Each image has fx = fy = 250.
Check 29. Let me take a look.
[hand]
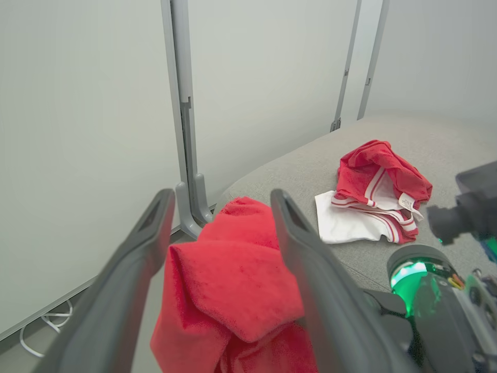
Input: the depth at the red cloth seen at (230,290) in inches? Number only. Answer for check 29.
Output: 4.5
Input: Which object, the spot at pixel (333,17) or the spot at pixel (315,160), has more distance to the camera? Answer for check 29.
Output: spot at pixel (333,17)
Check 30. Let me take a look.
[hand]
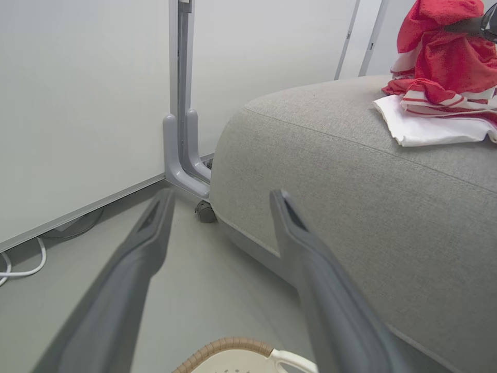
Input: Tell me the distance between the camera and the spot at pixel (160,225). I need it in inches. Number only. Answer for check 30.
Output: 3.4
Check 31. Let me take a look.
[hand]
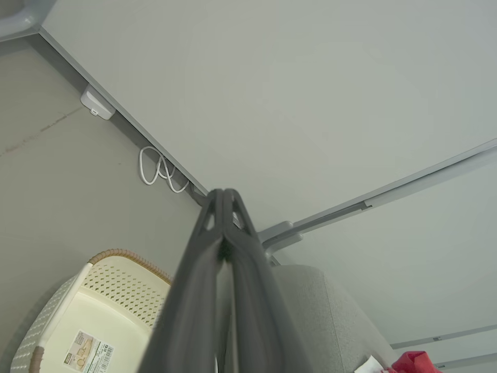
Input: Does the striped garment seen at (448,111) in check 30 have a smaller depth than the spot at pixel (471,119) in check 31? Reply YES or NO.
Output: YES
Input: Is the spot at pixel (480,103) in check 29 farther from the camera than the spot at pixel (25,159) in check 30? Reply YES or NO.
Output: YES
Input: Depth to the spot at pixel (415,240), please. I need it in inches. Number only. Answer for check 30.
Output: 11.5
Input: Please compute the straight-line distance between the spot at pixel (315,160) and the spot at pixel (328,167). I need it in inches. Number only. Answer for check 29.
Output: 2.3
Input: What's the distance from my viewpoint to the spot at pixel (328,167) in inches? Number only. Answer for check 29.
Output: 24.7
